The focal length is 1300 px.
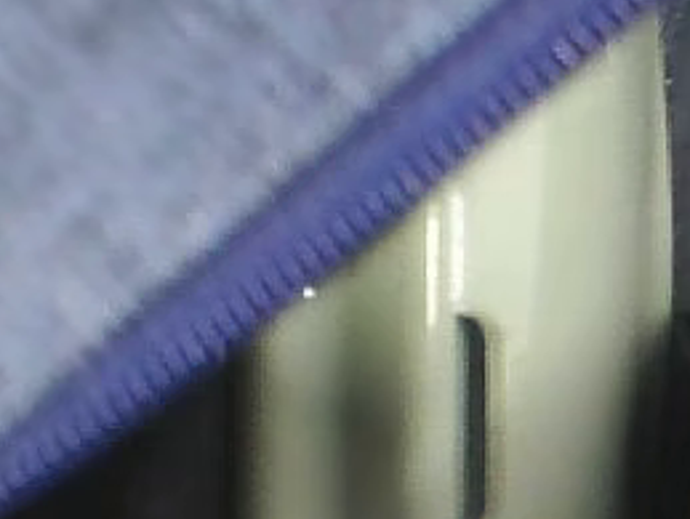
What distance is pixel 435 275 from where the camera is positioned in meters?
0.095

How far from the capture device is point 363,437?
0.328 feet

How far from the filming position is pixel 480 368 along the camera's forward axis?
96mm

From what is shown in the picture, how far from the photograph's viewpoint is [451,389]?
9.7 centimetres

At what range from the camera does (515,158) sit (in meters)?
0.093

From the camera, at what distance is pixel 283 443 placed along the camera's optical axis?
10.4cm

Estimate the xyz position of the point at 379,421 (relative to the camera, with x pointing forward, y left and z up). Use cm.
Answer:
(9.9, -0.3, -1.2)

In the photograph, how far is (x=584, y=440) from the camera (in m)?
0.098

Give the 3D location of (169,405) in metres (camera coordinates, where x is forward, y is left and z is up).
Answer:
(0.101, 0.013, -0.011)

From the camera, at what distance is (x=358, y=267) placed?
0.320ft

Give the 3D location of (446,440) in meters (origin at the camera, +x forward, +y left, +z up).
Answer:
(0.098, -0.008, -0.013)

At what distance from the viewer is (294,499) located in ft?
0.341
